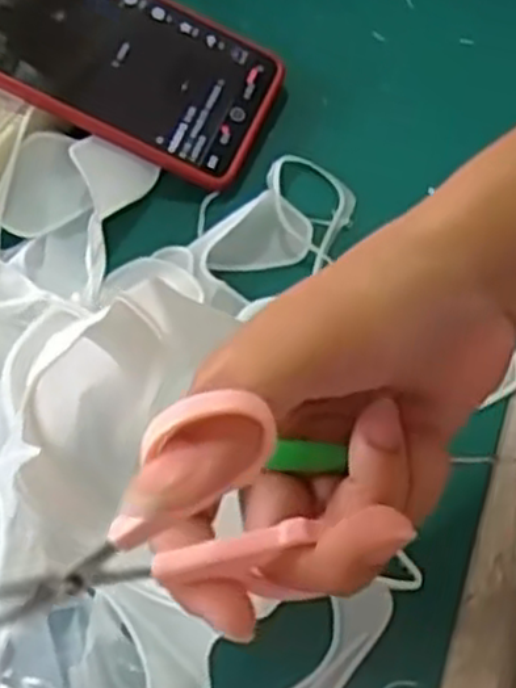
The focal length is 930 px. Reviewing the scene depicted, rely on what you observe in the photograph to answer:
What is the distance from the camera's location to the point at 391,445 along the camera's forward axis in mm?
258

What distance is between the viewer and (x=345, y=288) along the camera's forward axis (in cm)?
23.1

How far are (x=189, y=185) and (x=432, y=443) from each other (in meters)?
0.209

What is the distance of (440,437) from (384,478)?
0.028m

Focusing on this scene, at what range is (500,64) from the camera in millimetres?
458

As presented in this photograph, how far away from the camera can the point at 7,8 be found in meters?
0.428

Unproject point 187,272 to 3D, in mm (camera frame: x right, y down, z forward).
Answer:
(-30, -32, 403)

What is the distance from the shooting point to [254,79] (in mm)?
444

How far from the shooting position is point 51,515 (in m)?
0.347

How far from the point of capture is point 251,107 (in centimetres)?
44.0

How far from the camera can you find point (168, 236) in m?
0.428

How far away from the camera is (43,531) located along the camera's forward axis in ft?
1.126

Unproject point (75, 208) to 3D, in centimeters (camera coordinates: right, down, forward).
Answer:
(-8.1, -6.2, 42.5)

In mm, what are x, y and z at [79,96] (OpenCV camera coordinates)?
(-80, -112, 423)
